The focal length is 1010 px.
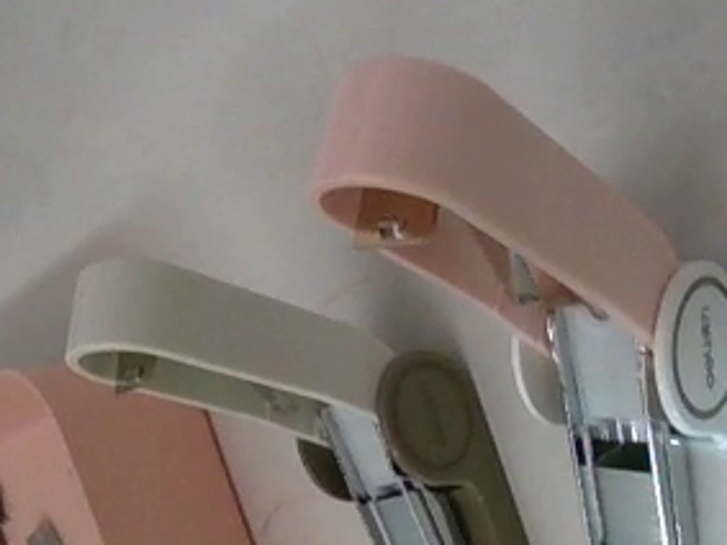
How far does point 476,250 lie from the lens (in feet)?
0.472

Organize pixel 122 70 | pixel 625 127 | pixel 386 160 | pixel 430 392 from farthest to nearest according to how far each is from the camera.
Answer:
pixel 122 70
pixel 430 392
pixel 625 127
pixel 386 160

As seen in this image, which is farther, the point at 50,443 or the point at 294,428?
the point at 50,443

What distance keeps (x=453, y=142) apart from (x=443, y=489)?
96 millimetres

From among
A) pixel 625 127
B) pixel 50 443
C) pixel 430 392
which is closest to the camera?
pixel 625 127

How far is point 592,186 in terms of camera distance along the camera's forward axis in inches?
5.19

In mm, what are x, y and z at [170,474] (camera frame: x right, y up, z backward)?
(-47, -49, -243)

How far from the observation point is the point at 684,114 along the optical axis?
0.159 meters

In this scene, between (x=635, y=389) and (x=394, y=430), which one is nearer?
(x=635, y=389)

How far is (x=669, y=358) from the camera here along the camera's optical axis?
5.51 inches

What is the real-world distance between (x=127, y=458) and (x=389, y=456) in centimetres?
8.2

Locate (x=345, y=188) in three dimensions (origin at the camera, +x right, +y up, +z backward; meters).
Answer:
(-0.002, 0.009, -0.120)

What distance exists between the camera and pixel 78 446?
0.743 ft

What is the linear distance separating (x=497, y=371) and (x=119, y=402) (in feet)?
0.322

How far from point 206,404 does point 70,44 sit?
134 millimetres

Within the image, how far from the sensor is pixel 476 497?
0.189 meters

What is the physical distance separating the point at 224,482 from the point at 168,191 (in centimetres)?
7.5

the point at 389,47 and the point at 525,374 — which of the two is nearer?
the point at 525,374

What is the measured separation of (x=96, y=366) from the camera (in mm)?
167

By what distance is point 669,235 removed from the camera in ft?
0.536

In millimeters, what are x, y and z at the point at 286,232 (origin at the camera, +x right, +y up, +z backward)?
(-17, 8, -228)

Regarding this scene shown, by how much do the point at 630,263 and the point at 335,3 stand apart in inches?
3.72

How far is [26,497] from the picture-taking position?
0.340m
